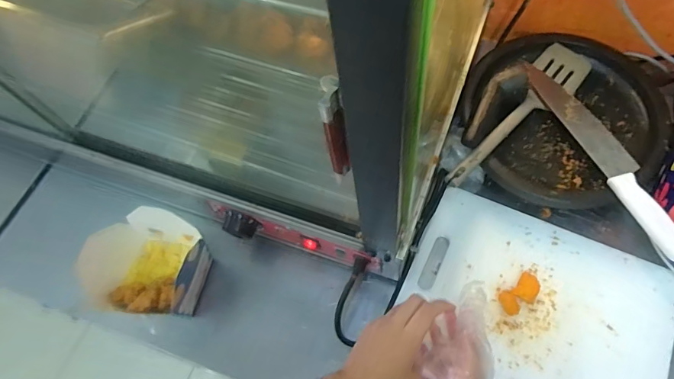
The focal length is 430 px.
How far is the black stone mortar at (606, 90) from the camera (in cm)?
65.2
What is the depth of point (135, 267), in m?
0.503
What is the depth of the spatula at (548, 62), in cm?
62.9
